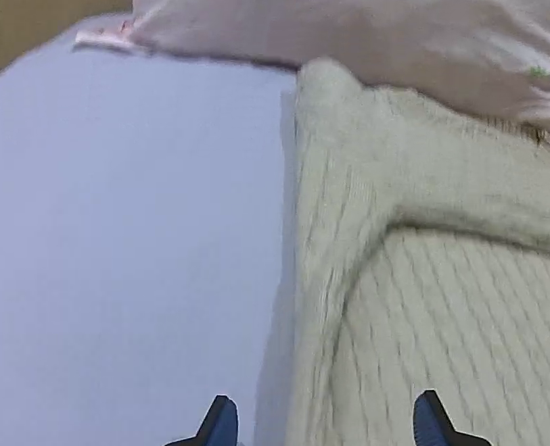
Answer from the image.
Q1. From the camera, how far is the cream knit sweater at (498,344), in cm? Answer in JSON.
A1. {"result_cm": 18.8}

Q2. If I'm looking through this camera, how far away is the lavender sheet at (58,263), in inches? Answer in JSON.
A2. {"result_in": 7.3}

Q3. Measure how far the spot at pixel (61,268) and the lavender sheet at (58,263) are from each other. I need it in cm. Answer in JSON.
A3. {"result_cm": 0.4}

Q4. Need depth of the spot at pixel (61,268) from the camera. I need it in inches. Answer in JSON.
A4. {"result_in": 7.2}

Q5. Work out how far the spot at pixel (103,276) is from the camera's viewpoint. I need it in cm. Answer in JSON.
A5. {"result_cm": 18.4}

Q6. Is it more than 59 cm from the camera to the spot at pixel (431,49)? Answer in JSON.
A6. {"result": false}

